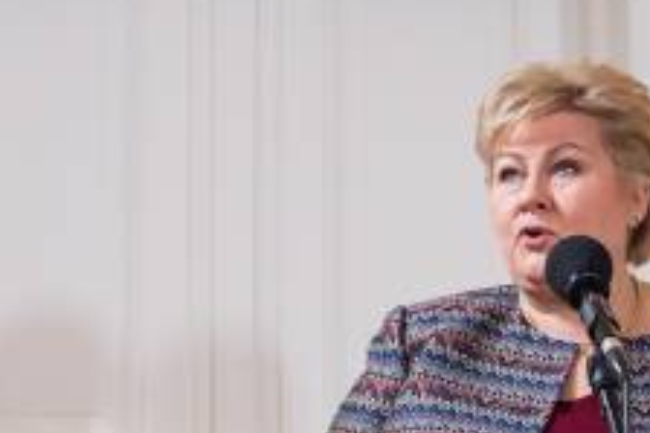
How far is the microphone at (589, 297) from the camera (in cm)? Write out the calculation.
Edge pixels: (552, 245), (615, 377)
True size across the view ~ 14.5 cm
Size in the image = sqrt((615 - 552)**2 + (377 - 245)**2) = 146 px
Focal length ~ 1460 px
Distance = focal length * true size / size in the image = 1460 * 14.5 / 146 = 145.0 cm
